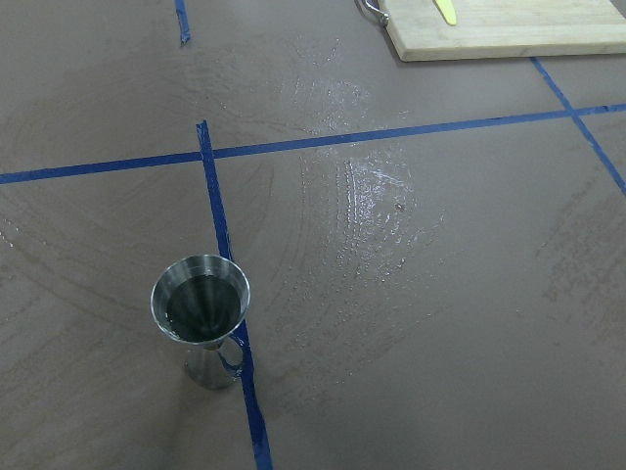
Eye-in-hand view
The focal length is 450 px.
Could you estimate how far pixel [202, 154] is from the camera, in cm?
41.0 cm
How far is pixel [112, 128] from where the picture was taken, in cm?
41.2 cm
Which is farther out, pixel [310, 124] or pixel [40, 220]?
pixel [310, 124]
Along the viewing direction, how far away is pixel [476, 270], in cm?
38.5 cm
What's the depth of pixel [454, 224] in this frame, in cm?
40.6 cm
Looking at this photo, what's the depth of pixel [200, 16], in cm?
50.5 cm
